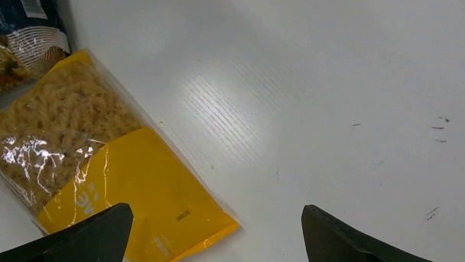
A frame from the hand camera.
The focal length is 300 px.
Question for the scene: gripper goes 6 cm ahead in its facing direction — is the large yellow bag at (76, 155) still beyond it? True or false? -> True.
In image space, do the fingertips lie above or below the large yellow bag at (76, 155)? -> Below.
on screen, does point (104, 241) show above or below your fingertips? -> Below.
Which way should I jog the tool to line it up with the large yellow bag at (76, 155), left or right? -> left
